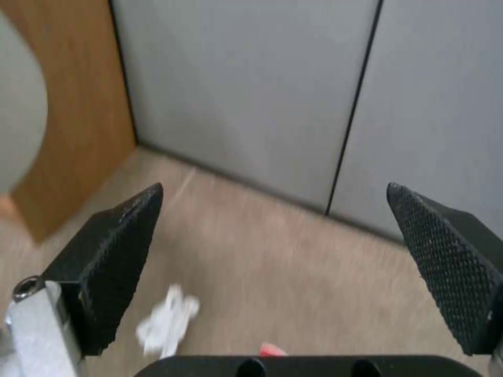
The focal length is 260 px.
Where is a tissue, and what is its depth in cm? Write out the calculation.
Location: (167, 316)
Endpoints: (151, 312), (184, 336)
Apparent size = √((184 − 151)² + (336 − 312)²) = 41 px
True size ≈ 6.2 cm
Depth = focal length × true size ÷ apparent size = 260 × 6.2 ÷ 41 = 39.3 cm
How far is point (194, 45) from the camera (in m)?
0.529
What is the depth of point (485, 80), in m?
0.349
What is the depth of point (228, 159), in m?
0.661
